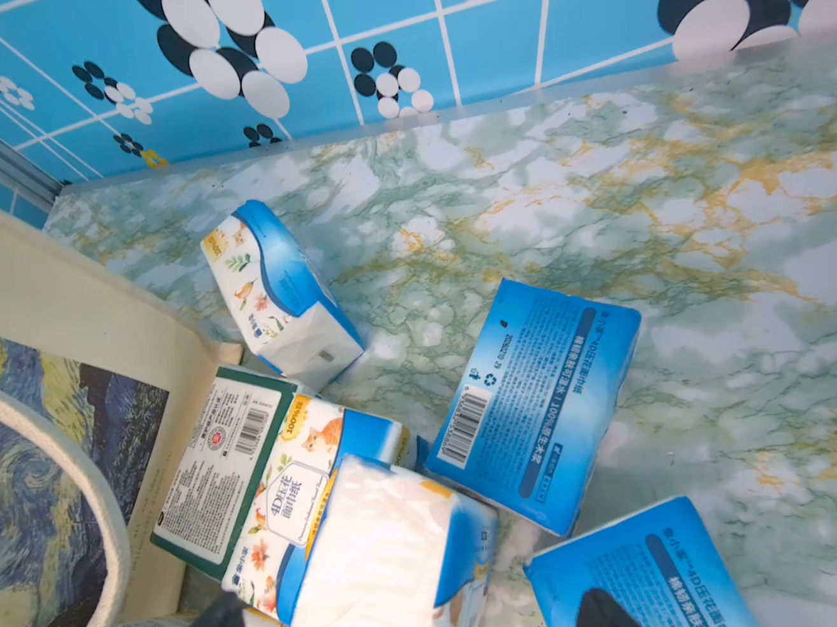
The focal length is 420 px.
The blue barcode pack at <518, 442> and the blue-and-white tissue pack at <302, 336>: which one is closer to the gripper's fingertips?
the blue barcode pack
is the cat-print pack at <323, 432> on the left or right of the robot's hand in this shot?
left
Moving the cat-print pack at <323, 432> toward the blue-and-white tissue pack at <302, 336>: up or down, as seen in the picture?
up
